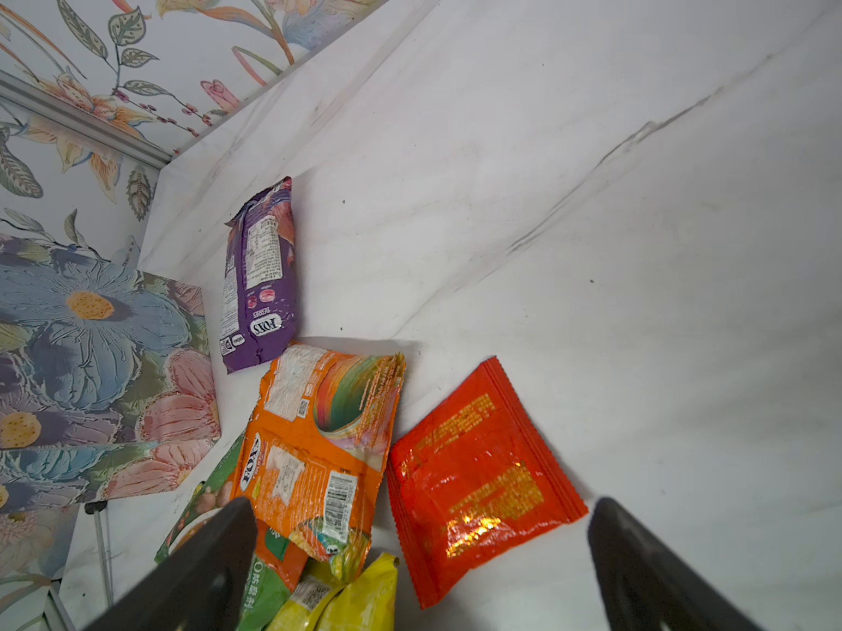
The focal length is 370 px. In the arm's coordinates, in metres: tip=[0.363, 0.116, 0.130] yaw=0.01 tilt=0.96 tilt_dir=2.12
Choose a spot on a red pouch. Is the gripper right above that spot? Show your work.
Red pouch: pixel (481, 491)
Where the gripper would land: (546, 478)
Gap right in the image ≈ -0.032 m
Gap up in the image ≈ -0.008 m
Image right, in the arm's axes = (cos(yaw), sin(yaw)) = (cos(0.01), sin(0.01)) = (1.000, 0.010)
Image up, in the arm's axes = (-sin(yaw), cos(yaw)) = (-0.010, 1.000)
Move = gap right * image right + gap up * image up = -0.032 * (1.000, 0.010) + (-0.008) * (-0.010, 1.000) = (-0.032, -0.008) m
Target = tip + move = (0.363, 0.116) + (-0.032, -0.008) = (0.331, 0.108) m
Length of the move = sqrt((-0.032)^2 + (-0.008)^2) = 0.033 m
Lined up (within 0.02 m)? 0.033 >= 0.02, so no
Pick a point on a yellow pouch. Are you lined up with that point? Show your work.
Yellow pouch: pixel (354, 628)
Where the gripper would land: (546, 478)
Gap right in the image ≈ -0.087 m
Gap up in the image ≈ -0.063 m
Image right, in the arm's axes = (cos(yaw), sin(yaw)) = (cos(0.01), sin(0.01)) = (1.000, 0.010)
Image up, in the arm's axes = (-sin(yaw), cos(yaw)) = (-0.010, 1.000)
Move = gap right * image right + gap up * image up = -0.087 * (1.000, 0.010) + (-0.063) * (-0.010, 1.000) = (-0.086, -0.064) m
Target = tip + move = (0.363, 0.116) + (-0.086, -0.064) = (0.277, 0.052) m
Length of the move = sqrt((-0.086)^2 + (-0.064)^2) = 0.107 m
Lined up (within 0.02 m)? 0.107 >= 0.02, so no
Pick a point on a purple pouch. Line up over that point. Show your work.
Purple pouch: pixel (259, 289)
Where the gripper would land: (546, 478)
Gap right in the image ≈ -0.241 m
Gap up in the image ≈ 0.140 m
Image right, in the arm's axes = (cos(yaw), sin(yaw)) = (cos(0.01), sin(0.01)) = (1.000, 0.010)
Image up, in the arm's axes = (-sin(yaw), cos(yaw)) = (-0.010, 1.000)
Move = gap right * image right + gap up * image up = -0.241 * (1.000, 0.010) + 0.140 * (-0.010, 1.000) = (-0.242, 0.138) m
Target = tip + move = (0.363, 0.116) + (-0.242, 0.138) = (0.121, 0.254) m
Length of the move = sqrt((-0.242)^2 + 0.138^2) = 0.279 m
Lined up to begin with (within 0.02 m)? 0.279 >= 0.02, so no
